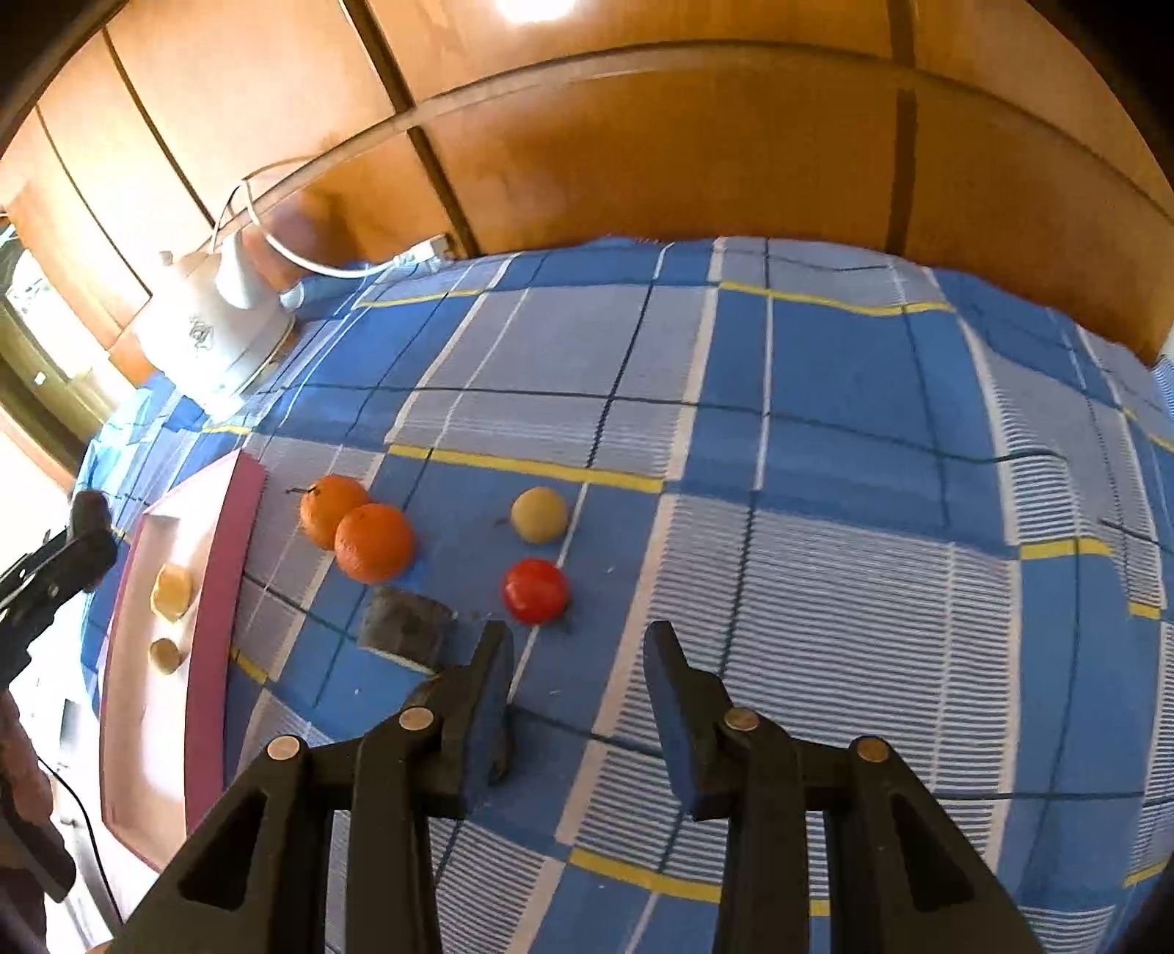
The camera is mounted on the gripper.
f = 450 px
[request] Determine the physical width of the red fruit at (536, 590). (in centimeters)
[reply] 2.7 centimeters
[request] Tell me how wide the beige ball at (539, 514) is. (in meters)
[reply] 0.026 meters
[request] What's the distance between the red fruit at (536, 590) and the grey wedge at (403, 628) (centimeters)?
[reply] 5.4 centimeters
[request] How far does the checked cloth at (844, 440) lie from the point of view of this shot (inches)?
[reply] 7.3 inches
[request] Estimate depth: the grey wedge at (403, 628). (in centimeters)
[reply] 16.2 centimeters
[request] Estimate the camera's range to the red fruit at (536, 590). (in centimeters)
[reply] 17.0 centimeters
